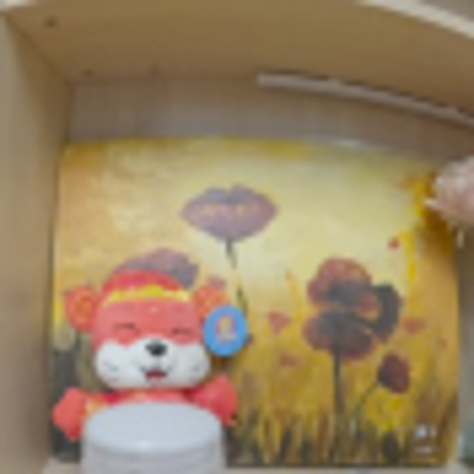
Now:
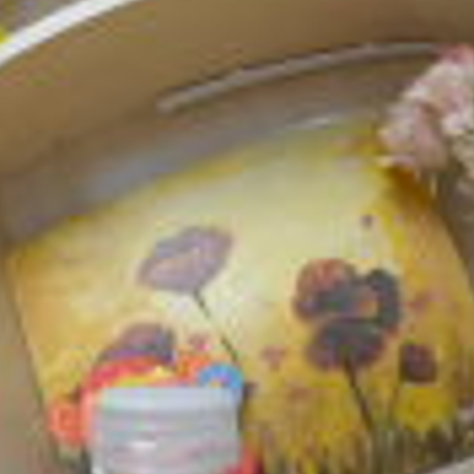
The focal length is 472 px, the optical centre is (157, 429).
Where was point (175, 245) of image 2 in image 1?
[225, 196]
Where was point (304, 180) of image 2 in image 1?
[354, 189]
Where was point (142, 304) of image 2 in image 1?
[177, 234]
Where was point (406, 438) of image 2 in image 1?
[365, 432]
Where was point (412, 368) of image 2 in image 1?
[388, 375]
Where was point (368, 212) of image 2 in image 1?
[397, 237]
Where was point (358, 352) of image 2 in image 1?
[349, 345]
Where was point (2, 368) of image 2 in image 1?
[31, 243]
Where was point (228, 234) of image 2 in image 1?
[274, 206]
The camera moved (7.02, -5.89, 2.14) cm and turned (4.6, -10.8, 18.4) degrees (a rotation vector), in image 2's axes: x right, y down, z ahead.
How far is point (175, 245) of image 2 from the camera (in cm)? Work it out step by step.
In image 1: (225, 196)
Lens distortion: too large to triangulate
Depth ≈ 48.3 cm
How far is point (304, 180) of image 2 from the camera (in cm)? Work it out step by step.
In image 1: (354, 189)
Lens distortion: too large to triangulate
Depth ≈ 43.9 cm
